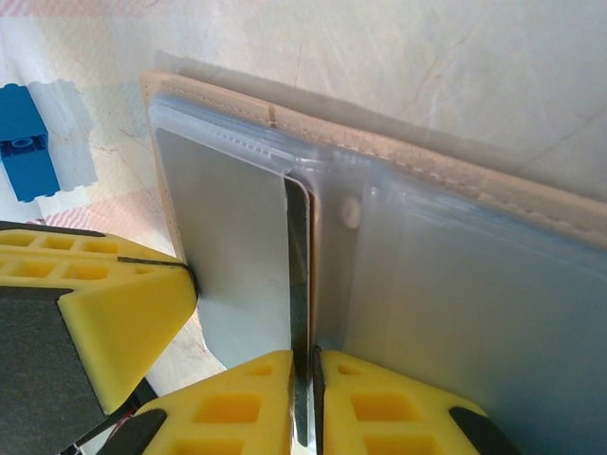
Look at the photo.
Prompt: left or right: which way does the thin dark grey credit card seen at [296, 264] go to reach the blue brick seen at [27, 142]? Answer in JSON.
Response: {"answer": "left"}

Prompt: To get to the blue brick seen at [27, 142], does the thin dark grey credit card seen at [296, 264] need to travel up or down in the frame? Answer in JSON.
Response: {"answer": "up"}

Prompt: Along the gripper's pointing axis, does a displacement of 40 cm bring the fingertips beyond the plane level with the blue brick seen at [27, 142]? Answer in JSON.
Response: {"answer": true}

